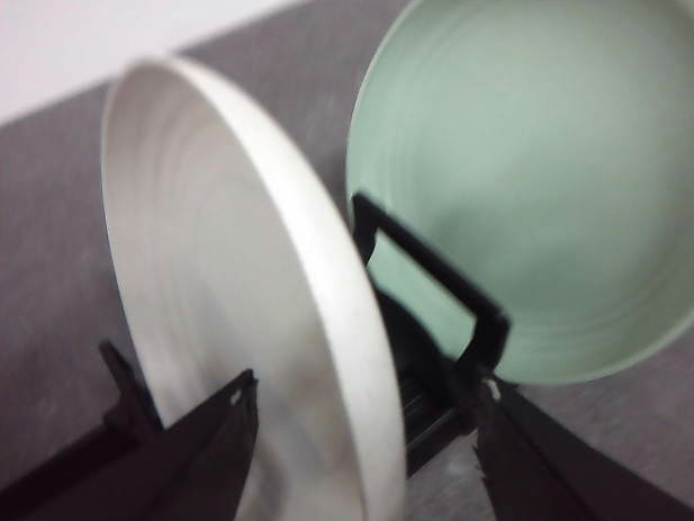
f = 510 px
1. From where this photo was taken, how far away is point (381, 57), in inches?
In camera coordinates, point (381, 57) has a depth of 11.3 in.
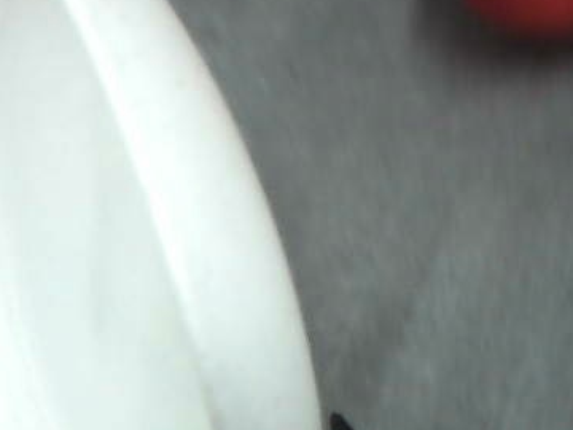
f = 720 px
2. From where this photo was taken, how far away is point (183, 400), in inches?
In camera coordinates, point (183, 400) has a depth of 6.4 in.
